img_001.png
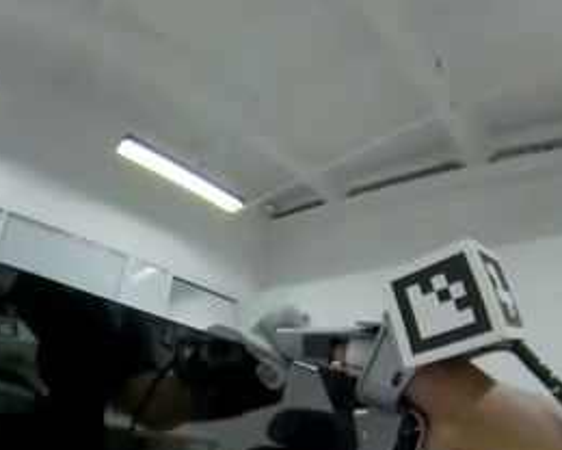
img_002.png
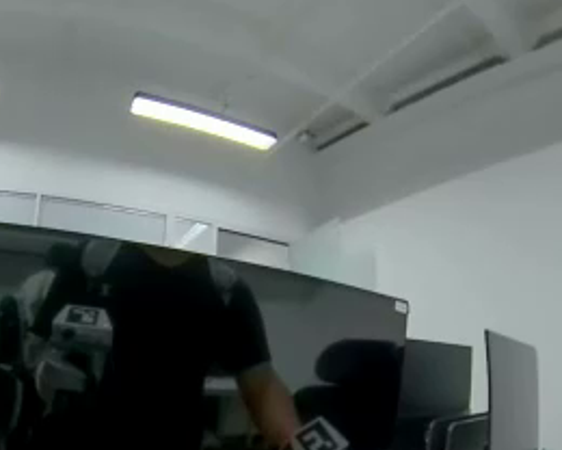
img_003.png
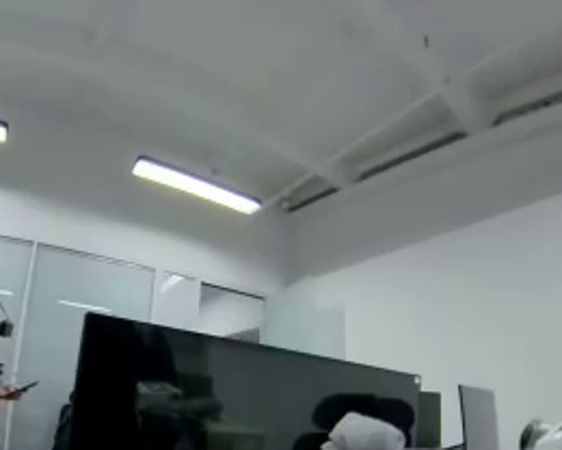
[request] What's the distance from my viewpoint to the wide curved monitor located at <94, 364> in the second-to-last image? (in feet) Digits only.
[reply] 0.6
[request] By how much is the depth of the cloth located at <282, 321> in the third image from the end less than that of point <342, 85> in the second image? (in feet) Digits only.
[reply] 9.6
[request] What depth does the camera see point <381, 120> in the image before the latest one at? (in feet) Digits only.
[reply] 11.8
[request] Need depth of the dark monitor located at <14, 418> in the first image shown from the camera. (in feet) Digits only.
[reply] 0.4
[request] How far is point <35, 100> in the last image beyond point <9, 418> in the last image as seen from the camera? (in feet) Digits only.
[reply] 3.3
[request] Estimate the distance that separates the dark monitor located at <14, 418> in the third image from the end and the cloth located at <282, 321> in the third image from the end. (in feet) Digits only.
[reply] 0.8
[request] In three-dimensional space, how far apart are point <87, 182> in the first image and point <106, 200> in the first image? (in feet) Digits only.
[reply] 0.8
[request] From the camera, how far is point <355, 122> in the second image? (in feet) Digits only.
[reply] 12.5
